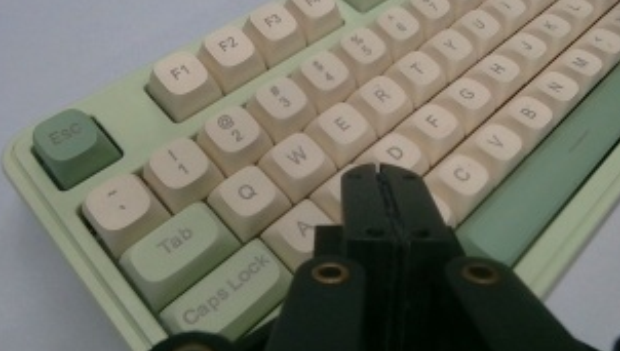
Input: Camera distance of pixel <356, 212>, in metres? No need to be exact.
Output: It's 0.08 metres away.
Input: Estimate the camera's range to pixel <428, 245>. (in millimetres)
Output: It's about 73 millimetres away.
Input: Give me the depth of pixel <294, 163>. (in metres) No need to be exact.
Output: I'd estimate 0.13 metres.
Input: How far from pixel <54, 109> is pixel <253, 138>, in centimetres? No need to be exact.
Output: Around 10 centimetres.
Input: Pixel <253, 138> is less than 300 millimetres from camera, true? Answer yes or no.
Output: Yes.
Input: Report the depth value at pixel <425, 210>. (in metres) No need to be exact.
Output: The depth is 0.08 metres.
